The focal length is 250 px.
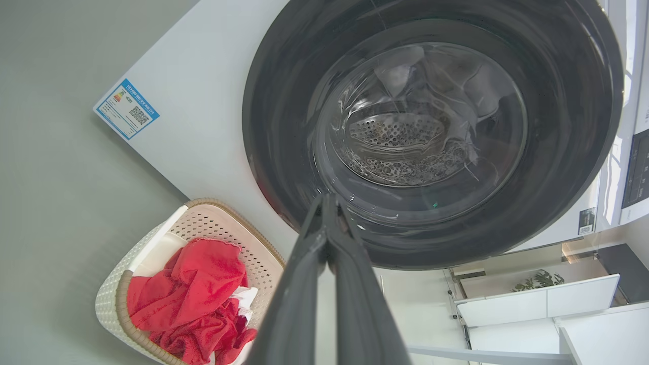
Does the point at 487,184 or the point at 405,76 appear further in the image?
the point at 487,184

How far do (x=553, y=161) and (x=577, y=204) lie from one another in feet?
0.401

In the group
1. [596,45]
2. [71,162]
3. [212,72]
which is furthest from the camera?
[71,162]

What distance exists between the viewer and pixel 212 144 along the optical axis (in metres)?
0.381

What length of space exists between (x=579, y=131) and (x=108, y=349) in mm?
679

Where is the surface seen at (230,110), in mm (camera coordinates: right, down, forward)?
(-130, -115, 340)

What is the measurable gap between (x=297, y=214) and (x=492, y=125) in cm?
30.4

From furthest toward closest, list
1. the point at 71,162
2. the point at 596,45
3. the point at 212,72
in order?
the point at 71,162
the point at 212,72
the point at 596,45

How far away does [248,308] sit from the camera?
0.493 m

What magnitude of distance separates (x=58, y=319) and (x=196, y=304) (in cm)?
17.6

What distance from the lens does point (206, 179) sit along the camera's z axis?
1.409 ft

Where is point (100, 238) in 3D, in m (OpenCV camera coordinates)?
(-0.363, 0.072, 0.387)

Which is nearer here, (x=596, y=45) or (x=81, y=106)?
(x=596, y=45)

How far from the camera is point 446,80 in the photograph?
29.5 cm

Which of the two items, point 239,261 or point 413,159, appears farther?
point 239,261

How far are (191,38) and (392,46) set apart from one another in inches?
9.33

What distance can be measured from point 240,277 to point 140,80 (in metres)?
0.361

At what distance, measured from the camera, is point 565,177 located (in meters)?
0.301

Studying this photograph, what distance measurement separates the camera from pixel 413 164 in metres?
0.400

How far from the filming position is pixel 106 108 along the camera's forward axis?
37.6cm

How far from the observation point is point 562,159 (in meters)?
0.290

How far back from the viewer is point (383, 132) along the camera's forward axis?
0.378m

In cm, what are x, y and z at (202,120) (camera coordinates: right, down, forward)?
(-17.8, -10.7, 35.7)
